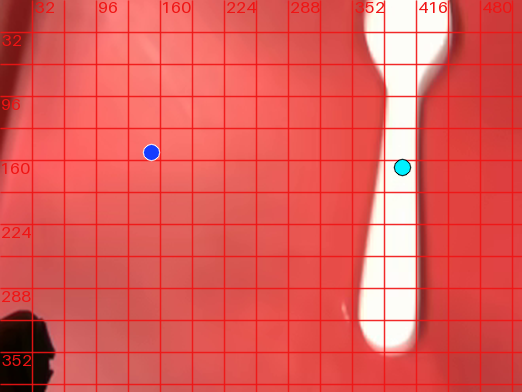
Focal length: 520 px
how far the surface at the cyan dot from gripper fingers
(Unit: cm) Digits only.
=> 12.4
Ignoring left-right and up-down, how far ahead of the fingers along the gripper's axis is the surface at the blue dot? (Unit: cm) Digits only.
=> 14.8
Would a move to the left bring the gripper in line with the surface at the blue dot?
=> yes
